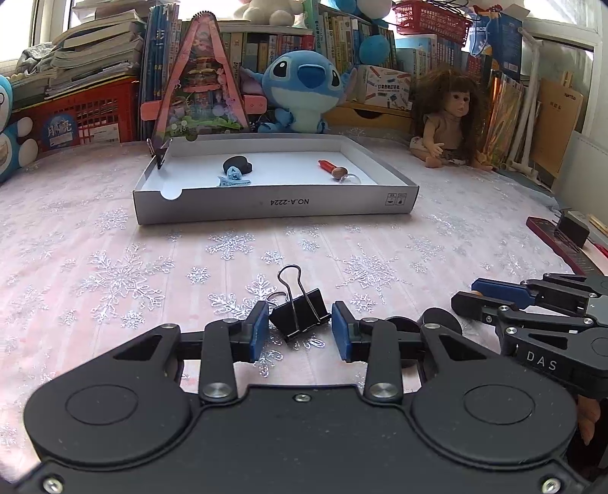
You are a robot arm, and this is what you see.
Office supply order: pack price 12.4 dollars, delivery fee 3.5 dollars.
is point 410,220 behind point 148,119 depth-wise no
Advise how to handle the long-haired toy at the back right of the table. Hold its body, not its hair.
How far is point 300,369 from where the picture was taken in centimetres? 14.6 cm
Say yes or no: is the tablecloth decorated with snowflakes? Yes, it is.
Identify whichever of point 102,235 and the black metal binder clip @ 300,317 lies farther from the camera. point 102,235
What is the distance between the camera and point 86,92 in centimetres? 37.7 cm
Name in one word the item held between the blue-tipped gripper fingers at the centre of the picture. Clip
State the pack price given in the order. The pack price is 12.4 dollars.
